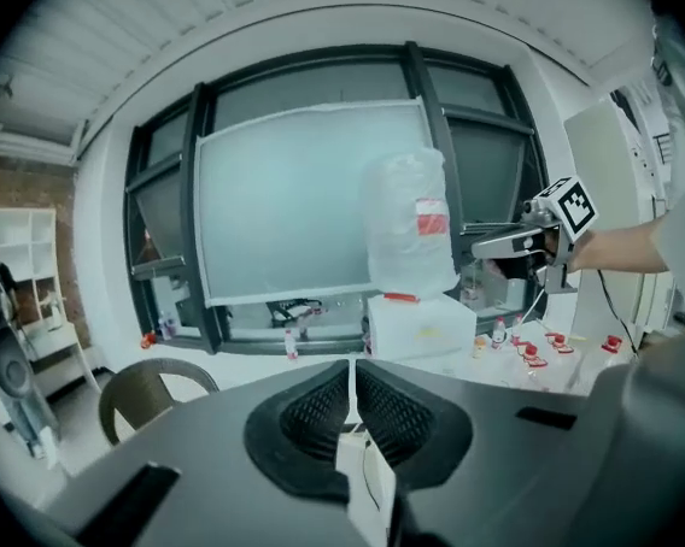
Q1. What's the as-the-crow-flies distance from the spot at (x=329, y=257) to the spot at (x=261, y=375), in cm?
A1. 83.9 cm

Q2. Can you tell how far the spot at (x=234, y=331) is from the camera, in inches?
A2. 51.8 in

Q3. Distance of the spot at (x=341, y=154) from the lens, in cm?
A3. 100.0 cm

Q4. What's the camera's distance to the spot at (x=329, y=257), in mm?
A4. 1105 mm

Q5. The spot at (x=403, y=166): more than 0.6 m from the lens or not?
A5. no

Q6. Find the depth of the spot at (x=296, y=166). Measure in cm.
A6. 102.4 cm

